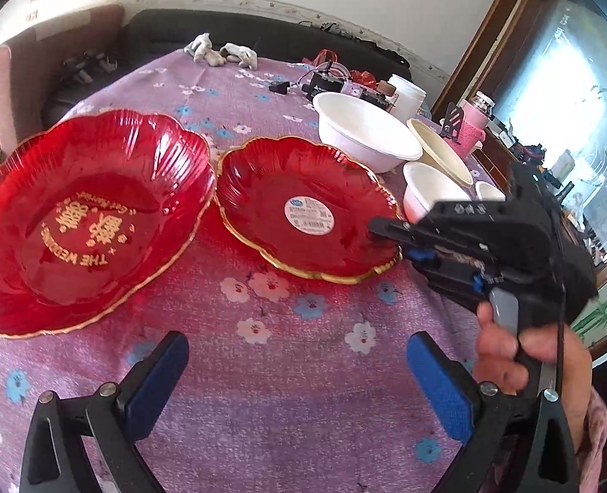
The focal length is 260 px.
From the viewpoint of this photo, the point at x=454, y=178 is 0.312m away.
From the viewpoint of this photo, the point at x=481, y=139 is 0.455m away.
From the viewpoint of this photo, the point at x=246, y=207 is 0.199m away.
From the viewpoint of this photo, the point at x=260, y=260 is 0.177m away.
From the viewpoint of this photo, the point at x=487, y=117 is 0.416m away.
